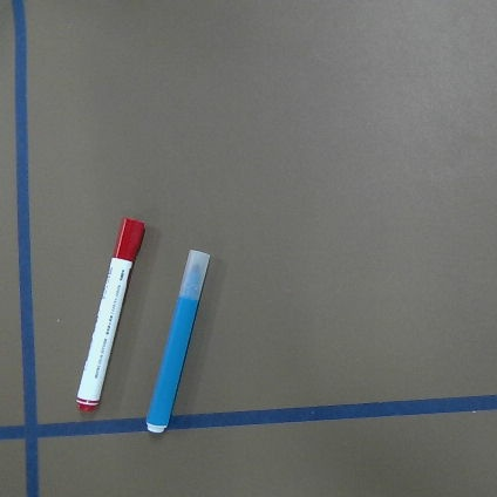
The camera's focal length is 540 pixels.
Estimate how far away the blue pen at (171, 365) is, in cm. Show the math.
Physical span ≈ 13.2 cm
Endpoints: (155, 431), (201, 252)
Span in the image = √((201 − 155)² + (431 − 252)²) = 185 px
Depth = focal length × physical span / span in the image = 540 × 13.2 / 185 = 38.5 cm
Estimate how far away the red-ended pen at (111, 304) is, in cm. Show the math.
Physical span ≈ 14.4 cm
Endpoints: (83, 411), (134, 219)
Span in the image = √((134 − 83)² + (411 − 219)²) = 199 px
Depth = focal length × physical span / span in the image = 540 × 14.4 / 199 = 39.1 cm
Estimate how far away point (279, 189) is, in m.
0.403
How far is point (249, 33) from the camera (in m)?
0.418
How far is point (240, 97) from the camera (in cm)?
41.4
